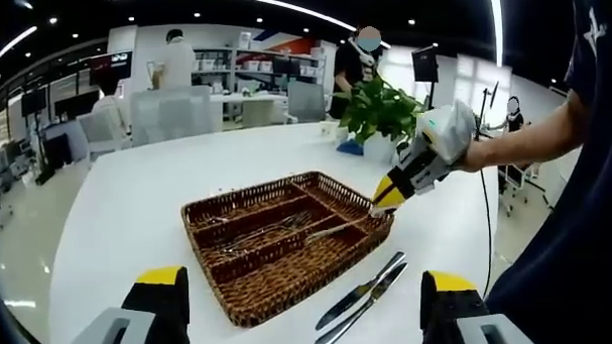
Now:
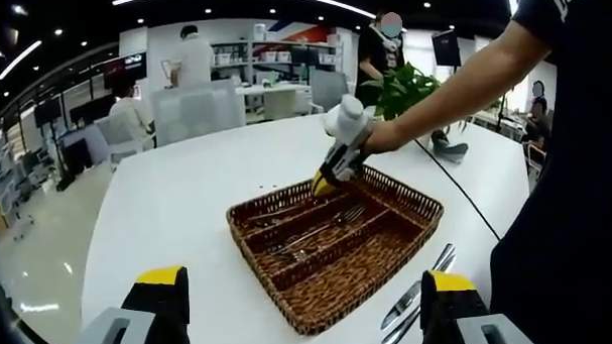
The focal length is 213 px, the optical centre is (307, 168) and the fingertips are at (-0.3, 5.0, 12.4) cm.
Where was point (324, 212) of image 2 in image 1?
[272, 214]
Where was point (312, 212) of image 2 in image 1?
[259, 213]
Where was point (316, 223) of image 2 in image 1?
[264, 224]
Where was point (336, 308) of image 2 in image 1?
[270, 304]
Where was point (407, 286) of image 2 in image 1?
[348, 290]
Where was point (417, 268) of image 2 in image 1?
[362, 273]
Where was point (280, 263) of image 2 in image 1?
[224, 258]
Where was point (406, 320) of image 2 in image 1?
[345, 322]
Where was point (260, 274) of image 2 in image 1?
[204, 267]
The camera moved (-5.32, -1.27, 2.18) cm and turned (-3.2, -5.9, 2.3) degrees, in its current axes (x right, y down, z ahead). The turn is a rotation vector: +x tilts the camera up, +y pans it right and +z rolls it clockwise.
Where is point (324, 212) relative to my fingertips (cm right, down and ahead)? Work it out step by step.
Match in image 1: (272, 214)
Lens distortion: small
Corrected for the turn = (272, 214) rotated by (3.2, 5.9, -2.3) degrees = (296, 202)
Disparity in x = 296 - 324 = -28 px
Pixels from centre = 296 - 307 = -11 px
Depth = (focal length * move right - pixels from centre * move ahead) / disparity = (213 * (-5.32) - (-11) * 2.18) / (-28) = (-1133.16 - (-23.98)) / (-28) = -1109.18 / (-28) = 39.6 cm
Right of the camera = (x - centre x) * depth / focal length = (324 - 307) * 39.6 / 213 = 3.2 cm
Down from the camera = (y - centre y) * depth / focal length = (212 - 168) * 39.6 / 213 = 8.2 cm
From the fingertips = (right, down, depth) - fingertips = (3.2, 8.2, 39.6) - (-0.3, 5.0, 12.4) = (3.5, 3.2, 27.2) cm
Between the fingers? no
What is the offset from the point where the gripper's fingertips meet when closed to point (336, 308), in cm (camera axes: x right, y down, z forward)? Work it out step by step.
Match in image 1: (270, 304)
Lens distortion: too large to triangulate
Estimated depth ~ 19.5 cm
Right of the camera ~ 3.1 cm
Down from the camera ~ 15.2 cm
From the fingertips = (right, down, depth) - fingertips = (3.1, 15.2, 19.5) - (-0.3, 5.0, 12.4) = (3.4, 10.2, 7.1) cm
Between the fingers? no
